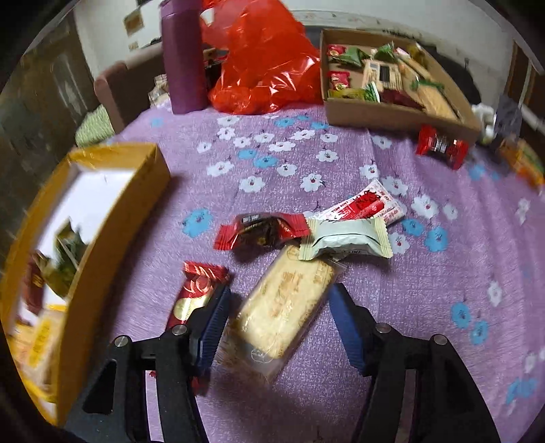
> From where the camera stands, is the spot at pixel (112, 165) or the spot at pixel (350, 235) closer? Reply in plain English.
The spot at pixel (350, 235).
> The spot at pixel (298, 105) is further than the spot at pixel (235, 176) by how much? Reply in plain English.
By about 5.9 centimeters.
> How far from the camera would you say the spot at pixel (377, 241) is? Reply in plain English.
Roughly 11.3 centimeters.
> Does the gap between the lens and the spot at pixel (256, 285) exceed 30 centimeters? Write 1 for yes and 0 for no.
0
